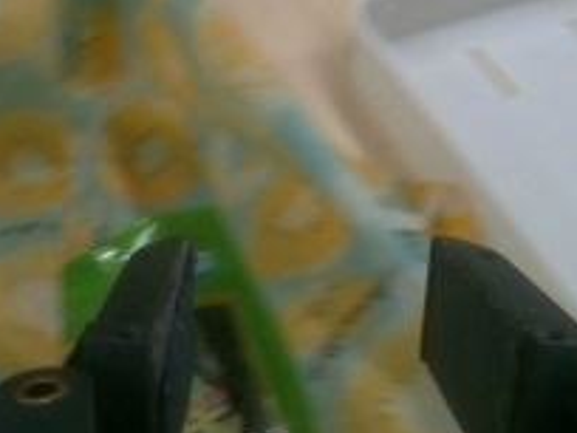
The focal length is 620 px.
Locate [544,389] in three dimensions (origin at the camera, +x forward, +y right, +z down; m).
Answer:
(0.072, 0.030, 0.020)

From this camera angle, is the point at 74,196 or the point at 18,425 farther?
the point at 74,196

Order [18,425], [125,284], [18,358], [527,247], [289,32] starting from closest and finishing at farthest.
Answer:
1. [18,425]
2. [125,284]
3. [18,358]
4. [527,247]
5. [289,32]

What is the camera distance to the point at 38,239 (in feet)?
0.681

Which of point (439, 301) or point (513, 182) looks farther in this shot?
point (513, 182)

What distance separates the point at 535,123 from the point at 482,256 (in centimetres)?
22.0

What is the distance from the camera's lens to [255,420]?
194 mm

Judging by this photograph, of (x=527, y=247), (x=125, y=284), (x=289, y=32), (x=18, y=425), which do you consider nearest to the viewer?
(x=18, y=425)

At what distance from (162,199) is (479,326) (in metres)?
0.161

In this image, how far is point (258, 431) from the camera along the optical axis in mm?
193

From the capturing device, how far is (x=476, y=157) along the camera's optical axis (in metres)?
0.277

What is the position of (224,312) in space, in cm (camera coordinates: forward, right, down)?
(21.1, -2.2, 3.3)

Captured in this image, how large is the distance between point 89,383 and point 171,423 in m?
0.013

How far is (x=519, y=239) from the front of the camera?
217 mm

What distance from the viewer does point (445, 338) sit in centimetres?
9.4

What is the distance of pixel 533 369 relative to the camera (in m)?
0.072

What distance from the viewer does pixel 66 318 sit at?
0.197 m

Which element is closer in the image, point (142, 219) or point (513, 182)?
point (142, 219)

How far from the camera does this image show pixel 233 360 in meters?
0.204

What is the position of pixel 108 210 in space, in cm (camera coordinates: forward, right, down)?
(22.1, -6.6, -0.2)

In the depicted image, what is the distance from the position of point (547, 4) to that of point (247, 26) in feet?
0.521

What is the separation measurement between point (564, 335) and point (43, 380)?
6.0cm

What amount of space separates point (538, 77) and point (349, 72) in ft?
0.300
